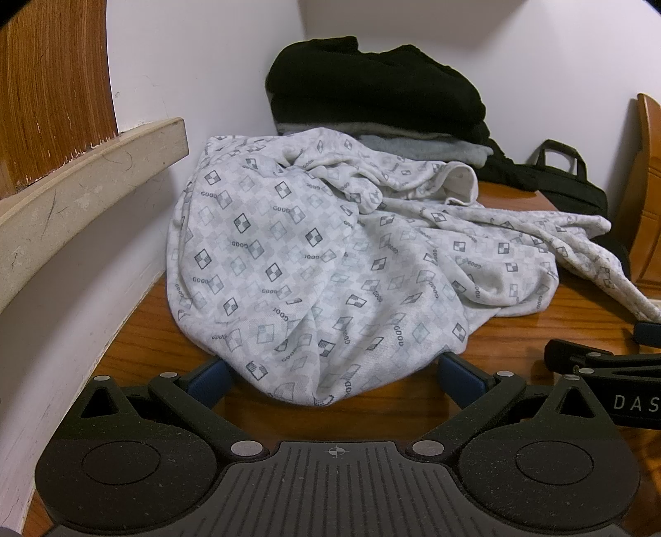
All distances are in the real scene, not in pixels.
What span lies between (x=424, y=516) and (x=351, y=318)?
11.9cm

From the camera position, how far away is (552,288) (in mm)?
175

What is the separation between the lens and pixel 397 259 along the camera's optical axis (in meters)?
0.173

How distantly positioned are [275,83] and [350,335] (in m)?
0.372

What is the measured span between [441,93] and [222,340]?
396 mm

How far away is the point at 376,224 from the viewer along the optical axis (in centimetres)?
19.7

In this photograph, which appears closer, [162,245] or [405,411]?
[405,411]

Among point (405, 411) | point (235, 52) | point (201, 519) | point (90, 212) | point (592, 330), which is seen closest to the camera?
point (201, 519)

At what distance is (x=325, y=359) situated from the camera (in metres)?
0.140

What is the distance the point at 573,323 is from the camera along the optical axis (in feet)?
0.566

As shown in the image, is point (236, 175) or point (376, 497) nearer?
point (376, 497)

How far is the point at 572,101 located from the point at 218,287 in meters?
0.872

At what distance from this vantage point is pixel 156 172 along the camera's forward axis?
0.138 meters

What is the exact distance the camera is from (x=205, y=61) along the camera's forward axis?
0.679 ft

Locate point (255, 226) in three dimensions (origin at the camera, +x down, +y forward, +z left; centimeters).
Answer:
(-3.3, 17.2, 4.8)

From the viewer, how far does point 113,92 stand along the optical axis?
119 mm

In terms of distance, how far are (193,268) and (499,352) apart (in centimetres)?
18.1

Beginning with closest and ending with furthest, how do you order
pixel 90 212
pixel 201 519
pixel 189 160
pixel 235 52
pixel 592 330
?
pixel 201 519, pixel 90 212, pixel 592 330, pixel 189 160, pixel 235 52

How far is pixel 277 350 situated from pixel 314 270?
2.16 inches

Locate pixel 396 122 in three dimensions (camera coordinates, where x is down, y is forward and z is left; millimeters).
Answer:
(-225, 390, -81)

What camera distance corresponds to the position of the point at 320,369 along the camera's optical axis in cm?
13.4

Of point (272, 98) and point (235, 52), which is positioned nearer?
point (235, 52)

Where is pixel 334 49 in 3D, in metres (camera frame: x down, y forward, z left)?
(-0.371, 0.392, 0.006)
